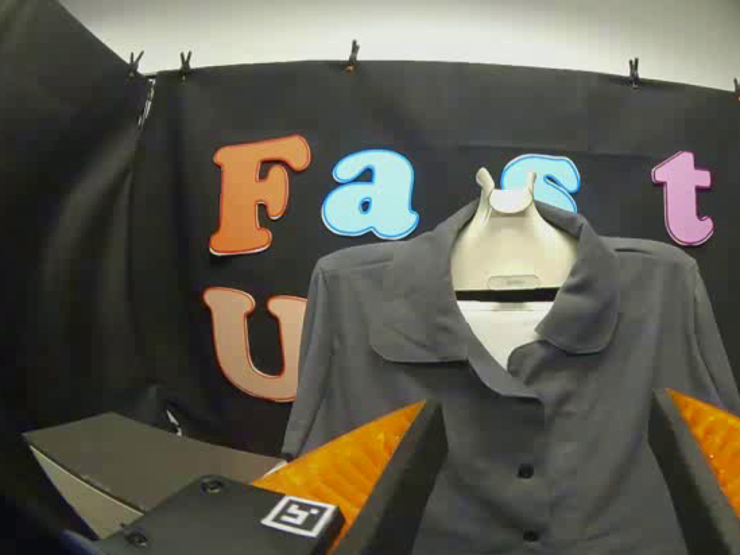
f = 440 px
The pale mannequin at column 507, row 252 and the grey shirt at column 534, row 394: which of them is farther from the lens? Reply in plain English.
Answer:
In this photo, of the pale mannequin at column 507, row 252 and the grey shirt at column 534, row 394, the more distant one is the pale mannequin.
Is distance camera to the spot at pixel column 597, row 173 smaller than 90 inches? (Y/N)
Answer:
Y
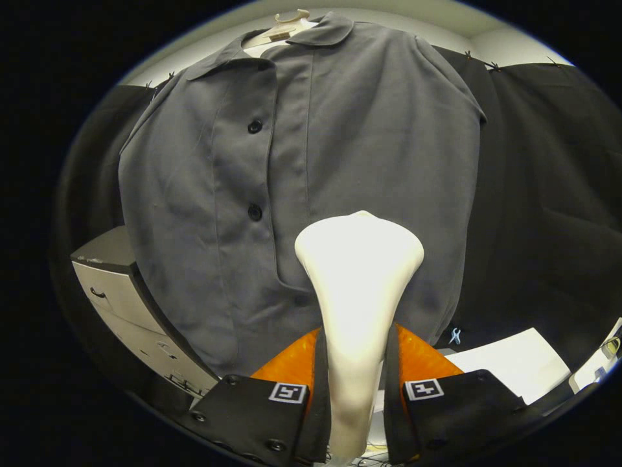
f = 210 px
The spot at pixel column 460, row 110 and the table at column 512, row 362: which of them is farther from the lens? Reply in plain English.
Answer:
In this photo, of the spot at pixel column 460, row 110 and the table at column 512, row 362, the more distant one is the table at column 512, row 362.
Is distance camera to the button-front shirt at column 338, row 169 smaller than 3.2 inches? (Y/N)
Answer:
N
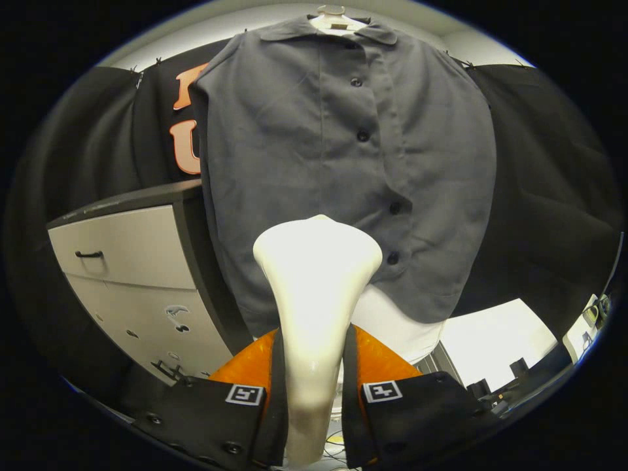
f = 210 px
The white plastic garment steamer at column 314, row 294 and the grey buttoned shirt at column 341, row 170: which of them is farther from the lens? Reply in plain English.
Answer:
In this photo, of the white plastic garment steamer at column 314, row 294 and the grey buttoned shirt at column 341, row 170, the more distant one is the grey buttoned shirt.
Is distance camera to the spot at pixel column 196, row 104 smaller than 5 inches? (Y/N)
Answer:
N
